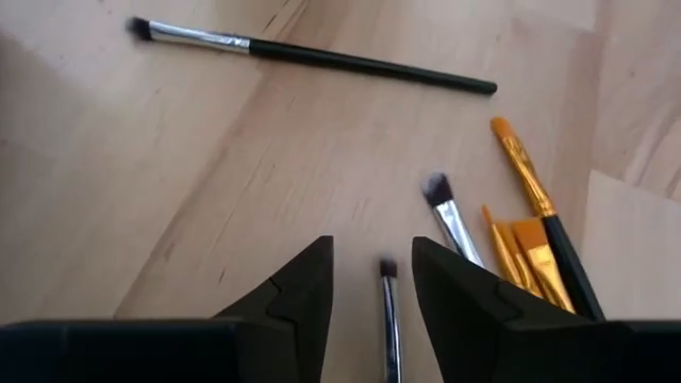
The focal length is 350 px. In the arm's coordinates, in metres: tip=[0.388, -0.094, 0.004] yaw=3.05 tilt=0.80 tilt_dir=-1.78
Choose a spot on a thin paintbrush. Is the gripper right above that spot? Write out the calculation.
Thin paintbrush: pixel (576, 280)
Spot straight below the gripper: (369, 262)
Offset right in the picture ≈ 0.072 m
Offset up in the picture ≈ -0.005 m
Picture right, in the arm's axes = (cos(yaw), sin(yaw)) = (cos(3.05), sin(3.05)) = (-0.996, 0.091)
Picture up, in the arm's axes = (-sin(yaw), cos(yaw)) = (-0.091, -0.996)
Move = offset right × picture right + offset up × picture up = 0.072 × (-0.996, 0.091) + (-0.005) × (-0.091, -0.996) = (-0.071, 0.012) m
New position = tip + move = (0.388, -0.094) + (-0.071, 0.012) = (0.317, -0.082) m
Distance to move = √((-0.071)² + 0.012²) = 0.072 m
Lined up (within 0.02 m)? 0.072 ≥ 0.02, so no
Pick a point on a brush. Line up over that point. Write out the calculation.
Brush: pixel (152, 31)
Spot straight below the gripper: (369, 262)
Offset right in the picture ≈ -0.090 m
Offset up in the picture ≈ 0.093 m
Picture right, in the arm's axes = (cos(yaw), sin(yaw)) = (cos(3.05), sin(3.05)) = (-0.996, 0.091)
Picture up, in the arm's axes = (-sin(yaw), cos(yaw)) = (-0.091, -0.996)
Move = offset right × picture right + offset up × picture up = -0.090 × (-0.996, 0.091) + 0.093 × (-0.091, -0.996) = (0.081, -0.101) m
New position = tip + move = (0.388, -0.094) + (0.081, -0.101) = (0.469, -0.195) m
Distance to move = √(0.081² + (-0.101)²) = 0.129 m
Lined up to begin with (within 0.02 m)? 0.129 ≥ 0.02, so no
